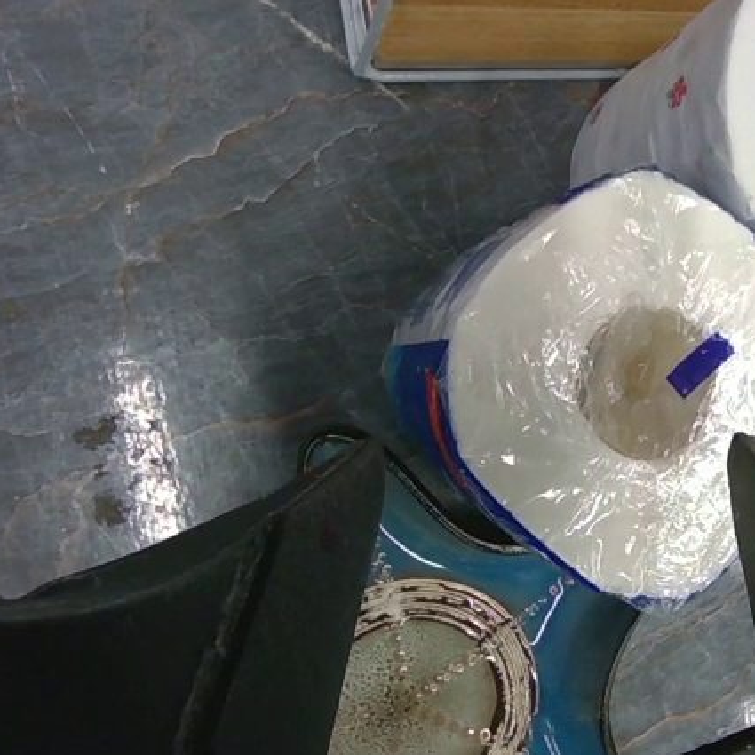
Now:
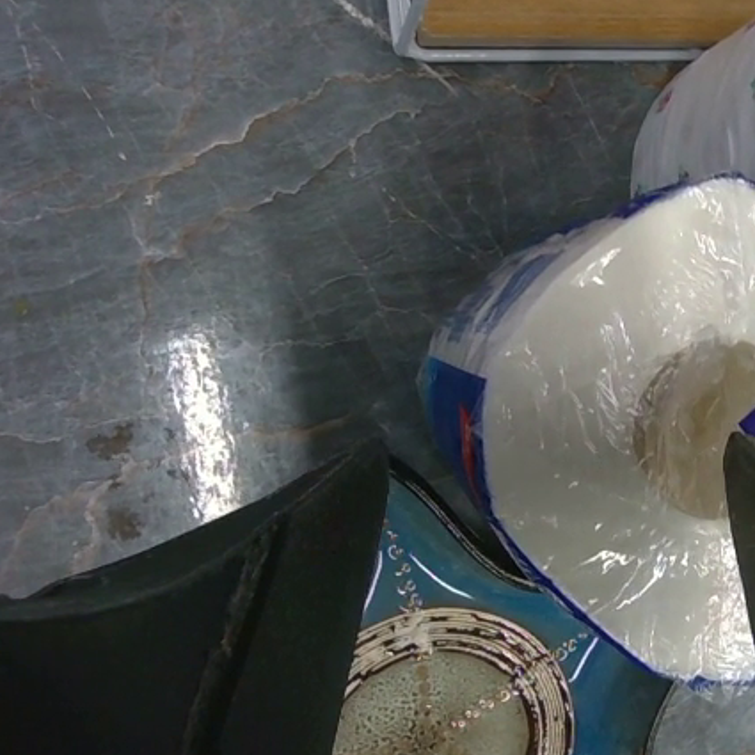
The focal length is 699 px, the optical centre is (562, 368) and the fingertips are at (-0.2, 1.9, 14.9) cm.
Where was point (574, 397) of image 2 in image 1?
[524, 354]
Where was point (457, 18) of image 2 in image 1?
[409, 43]
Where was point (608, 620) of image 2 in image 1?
[561, 547]
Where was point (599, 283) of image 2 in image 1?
[541, 258]
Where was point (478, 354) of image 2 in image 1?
[440, 324]
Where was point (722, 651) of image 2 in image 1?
[660, 571]
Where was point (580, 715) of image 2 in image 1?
[543, 675]
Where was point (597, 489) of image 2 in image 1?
[547, 432]
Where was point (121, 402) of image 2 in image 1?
[106, 396]
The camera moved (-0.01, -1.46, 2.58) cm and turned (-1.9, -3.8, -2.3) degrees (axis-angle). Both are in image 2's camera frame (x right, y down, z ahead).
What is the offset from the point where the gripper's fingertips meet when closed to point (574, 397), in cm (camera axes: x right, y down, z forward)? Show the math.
Same point in image 1: (524, 354)
Lens distortion: small
With the camera's turn undone = (524, 354) rotated by (1.9, 3.8, 2.3) degrees = (571, 330)
Disparity in y = 330 - 397 = -67 px
Pixels from centre = 330 - 368 = -38 px
Depth = (focal length × move down - pixels from centre × move ahead) / disparity = (699 × (-1.46) - (-38) × 2.58) / (-67) = (-1020.54 - (-98.04)) / (-67) = -922.5 / (-67) = 13.8 cm
Right of the camera = (x - centre x) × depth / focal length = (574 - 562) × 13.8 / 699 = 0.2 cm
Down from the camera = (y - centre y) × depth / focal length = (397 - 368) × 13.8 / 699 = 0.6 cm
Offset = (right, down, depth) - fingertips = (0.2, 0.6, 13.8) - (-0.2, 1.9, 14.9) = (0.4, -1.3, -1.1) cm
Between the fingers? maybe
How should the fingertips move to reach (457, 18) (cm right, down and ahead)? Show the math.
Same point in image 1: (409, 43)
Lens distortion: small
With the camera's turn undone = (409, 43) rotated by (1.9, 3.8, 2.3) degrees = (468, 13)
Disparity in x = 468 - 457 = 11 px
Pixels from centre = 468 - 562 = -94 px
Depth = (focal length × move right - pixels from centre × move ahead) / disparity = (699 × (-0.01) - (-94) × 2.58) / 11 = (-6.99 - (-242.52)) / 11 = 235.53 / 11 = 21.4 cm
Right of the camera ≈ -3.3 cm
Down from the camera ≈ -10.8 cm
Offset = (right, down, depth) - fingertips = (-3.3, -10.8, 21.4) - (-0.2, 1.9, 14.9) = (-3.1, -12.7, 6.5) cm
Between the fingers? no
